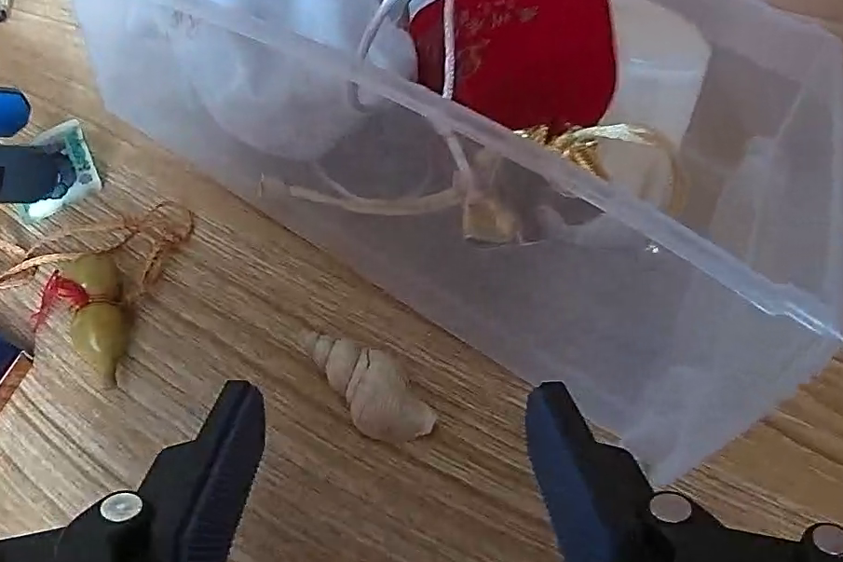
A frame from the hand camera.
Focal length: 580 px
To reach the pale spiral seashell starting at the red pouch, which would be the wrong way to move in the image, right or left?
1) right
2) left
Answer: 1)
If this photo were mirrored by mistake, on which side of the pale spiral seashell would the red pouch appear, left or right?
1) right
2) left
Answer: 2)
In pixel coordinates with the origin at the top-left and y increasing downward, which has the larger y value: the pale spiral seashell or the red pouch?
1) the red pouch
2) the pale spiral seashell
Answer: 2)
